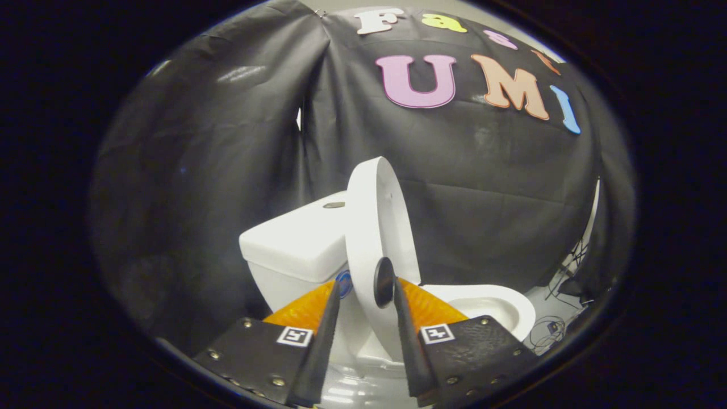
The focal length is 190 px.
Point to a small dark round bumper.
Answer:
(383, 283)

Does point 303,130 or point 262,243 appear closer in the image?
point 262,243

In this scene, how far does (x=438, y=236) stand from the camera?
2.345ft

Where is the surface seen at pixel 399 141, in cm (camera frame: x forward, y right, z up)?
(66.4, 12.2, 31.3)

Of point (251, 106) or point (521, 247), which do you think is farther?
point (521, 247)

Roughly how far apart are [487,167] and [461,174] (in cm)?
11.3

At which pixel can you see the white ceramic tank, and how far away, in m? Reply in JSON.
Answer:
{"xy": [295, 241], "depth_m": 0.167}

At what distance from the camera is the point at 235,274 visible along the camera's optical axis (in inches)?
17.09

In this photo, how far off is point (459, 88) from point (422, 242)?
74.6 centimetres

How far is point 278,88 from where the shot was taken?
432 millimetres

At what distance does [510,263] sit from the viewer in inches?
24.66

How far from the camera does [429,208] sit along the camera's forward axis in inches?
27.43

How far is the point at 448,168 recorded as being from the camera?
63.2cm

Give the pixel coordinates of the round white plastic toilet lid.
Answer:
(371, 227)

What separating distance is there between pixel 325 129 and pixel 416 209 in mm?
500

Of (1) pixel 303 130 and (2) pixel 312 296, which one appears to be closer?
(2) pixel 312 296

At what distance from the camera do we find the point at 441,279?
76.1 cm

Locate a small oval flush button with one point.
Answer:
[334,205]

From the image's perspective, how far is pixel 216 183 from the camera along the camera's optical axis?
14.61 inches

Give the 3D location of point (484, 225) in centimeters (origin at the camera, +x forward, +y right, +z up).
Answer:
(63.6, 46.2, -6.3)

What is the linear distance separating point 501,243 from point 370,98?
88.6 centimetres
